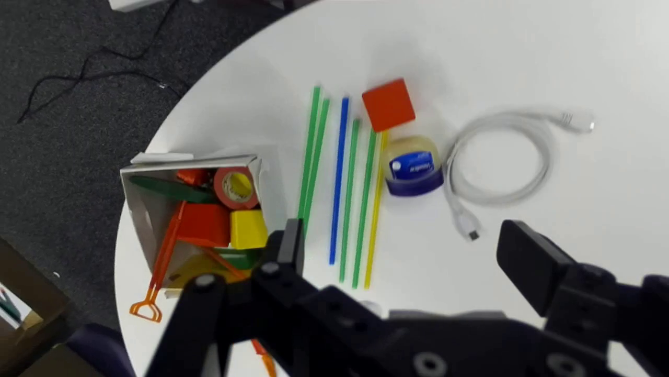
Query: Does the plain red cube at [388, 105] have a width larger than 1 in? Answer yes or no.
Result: Yes
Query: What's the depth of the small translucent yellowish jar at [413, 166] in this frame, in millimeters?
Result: 433
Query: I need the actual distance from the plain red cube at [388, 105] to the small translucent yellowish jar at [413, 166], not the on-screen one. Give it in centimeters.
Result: 8
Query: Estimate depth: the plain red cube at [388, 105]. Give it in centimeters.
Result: 41
